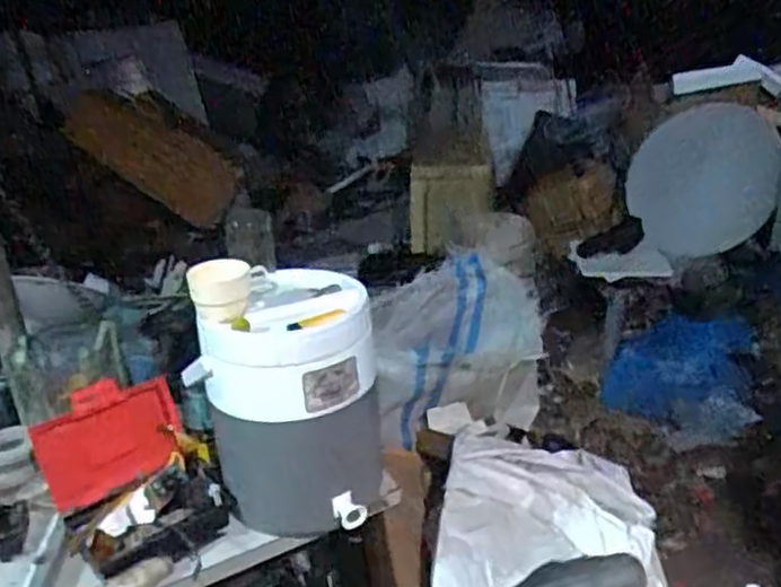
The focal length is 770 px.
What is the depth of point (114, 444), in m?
1.063
